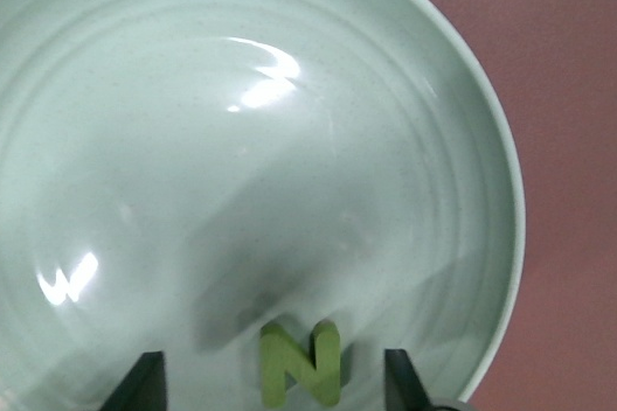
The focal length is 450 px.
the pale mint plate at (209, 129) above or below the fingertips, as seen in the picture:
above
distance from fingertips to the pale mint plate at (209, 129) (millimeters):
87
